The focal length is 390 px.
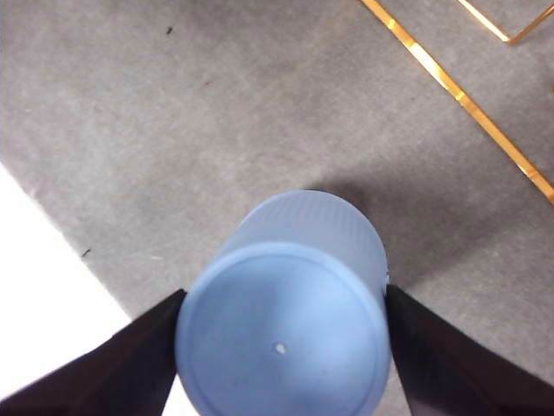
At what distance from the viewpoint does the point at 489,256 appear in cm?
22.8

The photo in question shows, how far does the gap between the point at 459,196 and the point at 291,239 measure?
164 millimetres

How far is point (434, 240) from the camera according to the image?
234 millimetres

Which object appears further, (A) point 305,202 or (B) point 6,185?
(B) point 6,185

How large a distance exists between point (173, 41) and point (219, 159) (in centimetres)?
8.4

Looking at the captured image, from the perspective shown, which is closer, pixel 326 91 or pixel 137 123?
pixel 326 91

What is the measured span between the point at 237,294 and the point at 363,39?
7.57 inches

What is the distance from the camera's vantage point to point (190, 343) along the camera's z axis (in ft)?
0.349

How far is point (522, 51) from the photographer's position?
0.219 metres

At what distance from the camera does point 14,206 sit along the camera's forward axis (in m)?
0.296

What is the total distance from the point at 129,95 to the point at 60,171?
0.246ft

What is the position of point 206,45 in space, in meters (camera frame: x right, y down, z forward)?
(-0.046, -0.106, 0.258)

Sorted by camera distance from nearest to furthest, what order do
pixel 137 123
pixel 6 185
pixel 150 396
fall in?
pixel 150 396, pixel 137 123, pixel 6 185

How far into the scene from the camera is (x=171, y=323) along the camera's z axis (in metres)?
0.106

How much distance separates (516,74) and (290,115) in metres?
0.131

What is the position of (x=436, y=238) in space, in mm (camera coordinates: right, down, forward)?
(95, 18, 234)

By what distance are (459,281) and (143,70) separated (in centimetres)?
24.3

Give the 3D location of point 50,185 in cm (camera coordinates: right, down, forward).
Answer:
(-16.3, -1.6, 28.8)

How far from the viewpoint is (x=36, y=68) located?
0.940 feet

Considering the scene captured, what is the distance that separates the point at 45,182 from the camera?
0.289 meters

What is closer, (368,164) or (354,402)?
(354,402)

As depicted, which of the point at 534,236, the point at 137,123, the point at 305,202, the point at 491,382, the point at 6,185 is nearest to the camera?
the point at 491,382

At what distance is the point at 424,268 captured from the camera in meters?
0.236
